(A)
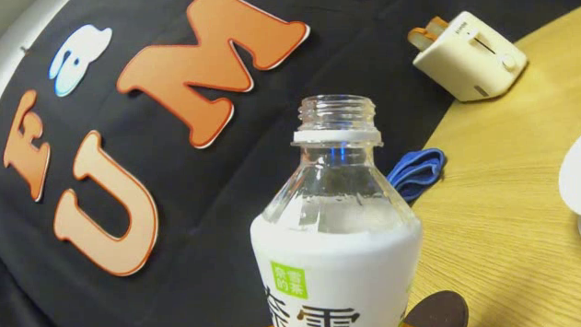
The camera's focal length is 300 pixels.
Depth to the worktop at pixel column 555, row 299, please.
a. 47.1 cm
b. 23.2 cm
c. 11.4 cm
c
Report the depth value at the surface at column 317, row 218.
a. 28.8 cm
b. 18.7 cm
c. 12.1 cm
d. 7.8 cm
d
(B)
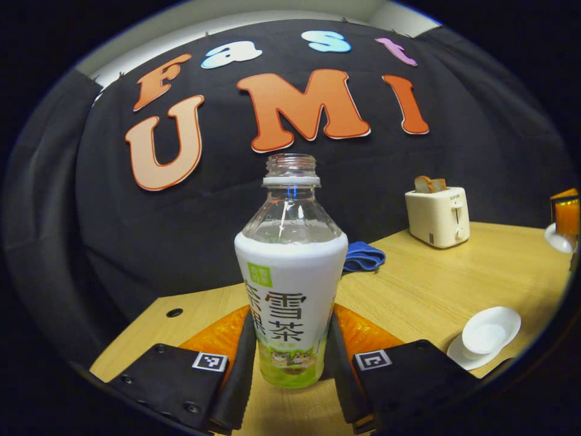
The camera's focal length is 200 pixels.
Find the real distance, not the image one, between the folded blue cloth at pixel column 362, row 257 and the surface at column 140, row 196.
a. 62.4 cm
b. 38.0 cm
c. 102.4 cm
a
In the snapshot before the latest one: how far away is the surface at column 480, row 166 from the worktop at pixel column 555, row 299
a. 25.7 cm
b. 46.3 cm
a
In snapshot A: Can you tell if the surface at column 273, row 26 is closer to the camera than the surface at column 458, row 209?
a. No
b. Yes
a
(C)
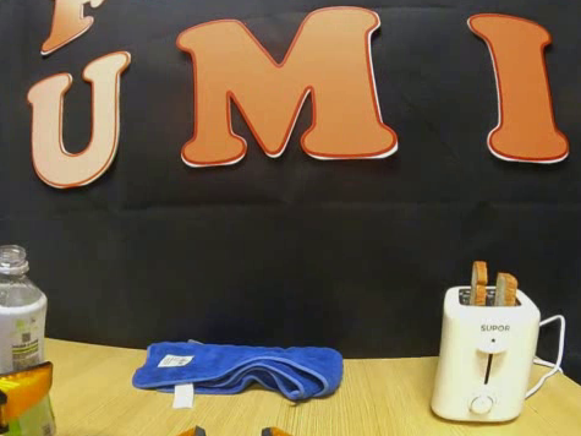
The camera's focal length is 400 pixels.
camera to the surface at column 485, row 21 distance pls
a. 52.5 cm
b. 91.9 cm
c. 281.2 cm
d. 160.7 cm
a
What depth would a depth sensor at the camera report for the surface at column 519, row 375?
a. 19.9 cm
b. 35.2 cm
b
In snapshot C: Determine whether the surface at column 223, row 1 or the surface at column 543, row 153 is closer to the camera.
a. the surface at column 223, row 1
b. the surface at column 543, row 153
b
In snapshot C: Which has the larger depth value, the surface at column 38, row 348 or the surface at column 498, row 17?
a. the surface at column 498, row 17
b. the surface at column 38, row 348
a
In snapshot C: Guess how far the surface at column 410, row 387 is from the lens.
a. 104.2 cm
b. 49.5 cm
b
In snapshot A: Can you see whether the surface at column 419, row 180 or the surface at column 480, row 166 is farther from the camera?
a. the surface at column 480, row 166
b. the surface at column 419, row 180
b
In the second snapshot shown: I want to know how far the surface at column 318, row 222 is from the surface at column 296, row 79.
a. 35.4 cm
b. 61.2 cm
b
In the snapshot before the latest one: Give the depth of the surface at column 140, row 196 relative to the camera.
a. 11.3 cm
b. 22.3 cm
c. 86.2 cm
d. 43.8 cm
d
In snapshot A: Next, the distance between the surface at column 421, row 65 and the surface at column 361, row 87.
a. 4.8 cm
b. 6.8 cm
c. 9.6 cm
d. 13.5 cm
d
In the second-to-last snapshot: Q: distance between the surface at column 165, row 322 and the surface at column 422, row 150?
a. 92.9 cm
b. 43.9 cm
a
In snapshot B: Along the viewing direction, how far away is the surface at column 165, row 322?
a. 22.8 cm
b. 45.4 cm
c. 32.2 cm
c
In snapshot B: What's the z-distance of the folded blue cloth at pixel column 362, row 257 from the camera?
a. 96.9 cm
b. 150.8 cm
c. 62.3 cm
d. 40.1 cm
d
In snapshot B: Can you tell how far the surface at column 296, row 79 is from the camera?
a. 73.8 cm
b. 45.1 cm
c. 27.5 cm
b
